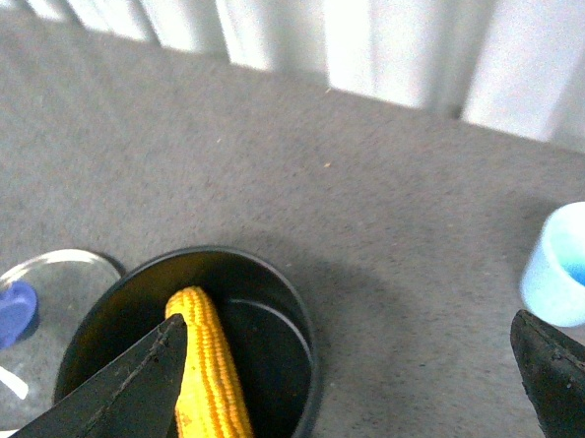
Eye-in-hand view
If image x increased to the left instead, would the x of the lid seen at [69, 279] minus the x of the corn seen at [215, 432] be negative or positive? positive
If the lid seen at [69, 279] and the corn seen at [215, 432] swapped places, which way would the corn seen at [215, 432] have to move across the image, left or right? left
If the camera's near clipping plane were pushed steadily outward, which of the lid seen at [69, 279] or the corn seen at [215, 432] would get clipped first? the corn
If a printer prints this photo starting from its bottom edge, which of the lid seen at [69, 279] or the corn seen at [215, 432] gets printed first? the corn
